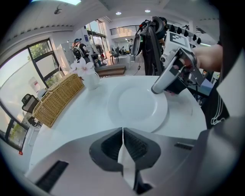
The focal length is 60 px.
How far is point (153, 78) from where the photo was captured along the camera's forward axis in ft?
0.873

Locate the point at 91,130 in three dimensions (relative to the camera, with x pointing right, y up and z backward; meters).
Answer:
(-0.080, -0.082, -0.127)

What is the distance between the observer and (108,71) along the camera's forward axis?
2422mm

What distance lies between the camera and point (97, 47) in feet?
8.356

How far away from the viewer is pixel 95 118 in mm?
154

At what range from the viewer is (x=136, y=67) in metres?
2.572

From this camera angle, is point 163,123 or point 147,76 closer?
point 163,123

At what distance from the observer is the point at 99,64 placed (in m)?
3.208

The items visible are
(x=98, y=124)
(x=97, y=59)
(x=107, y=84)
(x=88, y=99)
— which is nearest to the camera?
(x=98, y=124)

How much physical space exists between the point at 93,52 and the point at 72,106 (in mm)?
4369

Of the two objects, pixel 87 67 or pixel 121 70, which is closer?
pixel 87 67

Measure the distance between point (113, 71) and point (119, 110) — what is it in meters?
2.594

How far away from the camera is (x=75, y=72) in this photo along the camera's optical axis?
18.9 centimetres

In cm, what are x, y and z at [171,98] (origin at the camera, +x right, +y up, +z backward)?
(16.6, 0.1, -16.0)

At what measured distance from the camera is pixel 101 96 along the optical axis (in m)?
0.218

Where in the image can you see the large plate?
(137,107)

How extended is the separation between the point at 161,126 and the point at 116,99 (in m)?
0.139

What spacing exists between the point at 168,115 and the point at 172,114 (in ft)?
0.041
